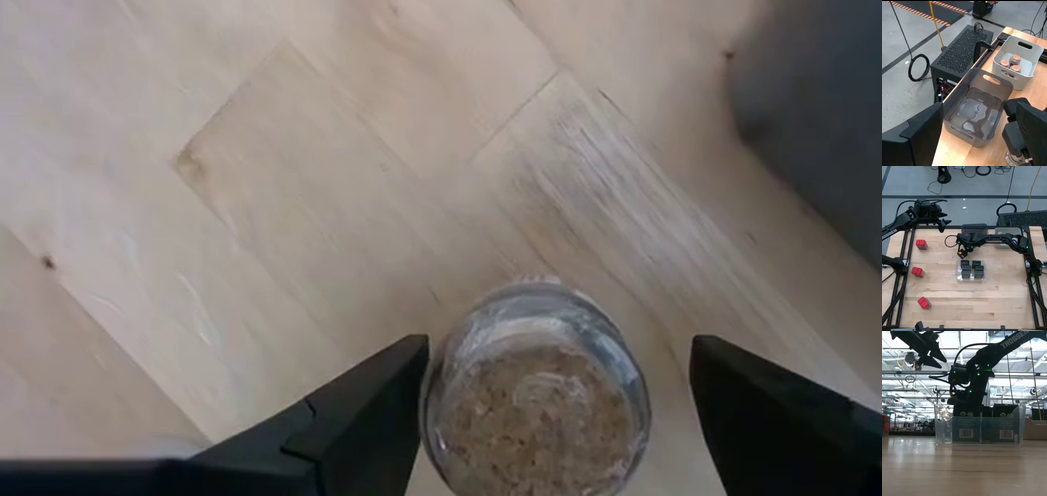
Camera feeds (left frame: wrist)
Q: What's the distance from the claw tips to the tan lid at pixel (536, 407)?
A: About 26 mm from the tan lid at pixel (536, 407).
